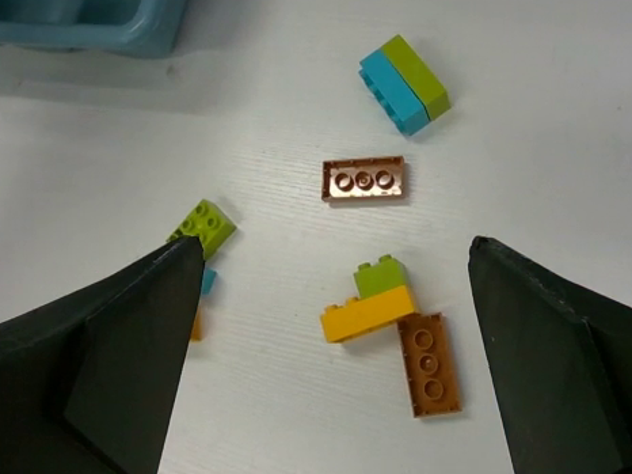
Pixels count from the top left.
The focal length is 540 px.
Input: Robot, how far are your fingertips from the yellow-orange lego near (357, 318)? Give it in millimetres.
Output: About 222 millimetres straight-line.
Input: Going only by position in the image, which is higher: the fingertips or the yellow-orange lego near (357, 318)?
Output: The fingertips are higher in the image.
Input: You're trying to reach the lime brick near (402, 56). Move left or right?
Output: Should be right.
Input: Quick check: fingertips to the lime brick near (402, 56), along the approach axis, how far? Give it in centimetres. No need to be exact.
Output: Approximately 25 centimetres.
